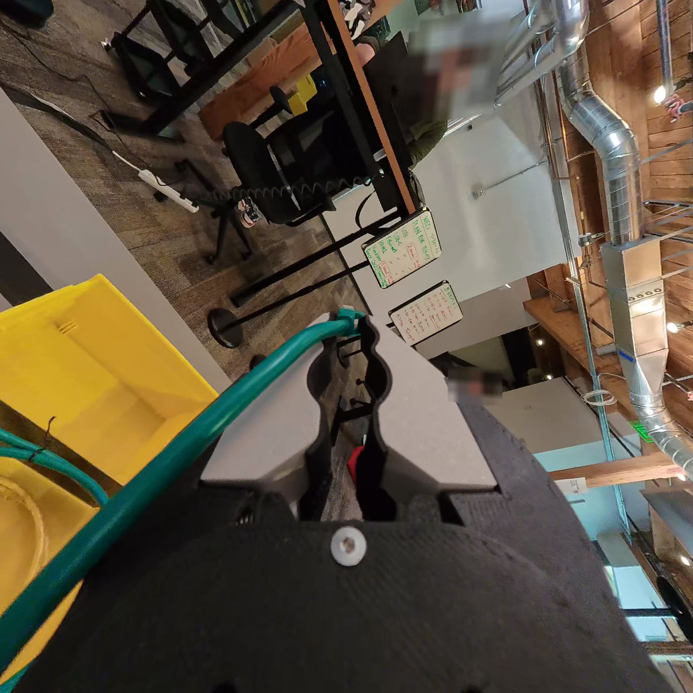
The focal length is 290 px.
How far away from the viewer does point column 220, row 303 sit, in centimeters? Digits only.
174.1
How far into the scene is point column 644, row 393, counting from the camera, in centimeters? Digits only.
308.0
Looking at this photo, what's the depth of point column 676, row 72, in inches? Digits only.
91.3
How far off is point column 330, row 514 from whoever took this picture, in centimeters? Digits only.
198.8
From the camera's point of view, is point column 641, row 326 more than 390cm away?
No
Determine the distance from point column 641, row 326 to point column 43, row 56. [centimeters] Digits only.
445.7
